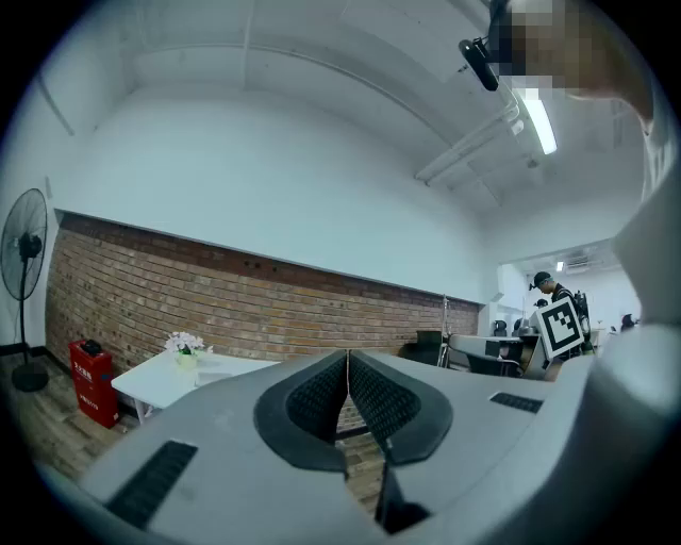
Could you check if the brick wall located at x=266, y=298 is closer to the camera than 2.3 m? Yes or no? yes
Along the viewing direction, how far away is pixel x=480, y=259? 2.14 m
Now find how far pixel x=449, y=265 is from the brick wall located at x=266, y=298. 1.89 m
